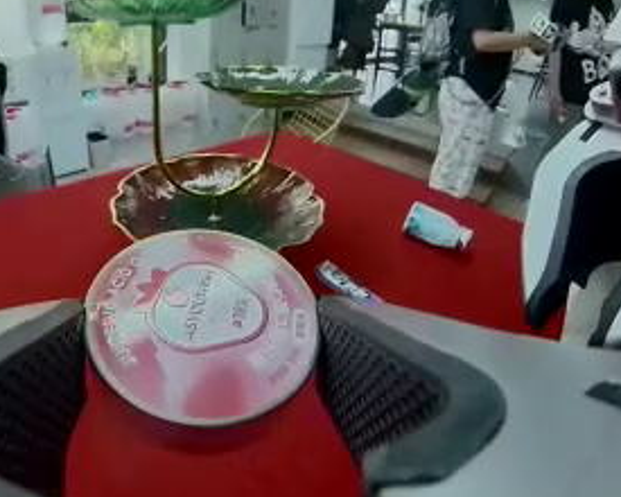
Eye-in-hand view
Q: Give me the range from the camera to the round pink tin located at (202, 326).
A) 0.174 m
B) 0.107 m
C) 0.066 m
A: B) 0.107 m
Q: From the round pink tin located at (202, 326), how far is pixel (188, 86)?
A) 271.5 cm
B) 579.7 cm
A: A) 271.5 cm
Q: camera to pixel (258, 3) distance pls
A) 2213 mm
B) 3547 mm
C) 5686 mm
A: A) 2213 mm
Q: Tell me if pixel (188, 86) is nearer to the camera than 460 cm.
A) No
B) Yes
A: B) Yes
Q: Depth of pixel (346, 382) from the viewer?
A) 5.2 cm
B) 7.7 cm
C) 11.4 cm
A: C) 11.4 cm
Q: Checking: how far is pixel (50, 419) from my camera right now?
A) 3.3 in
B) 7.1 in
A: A) 3.3 in
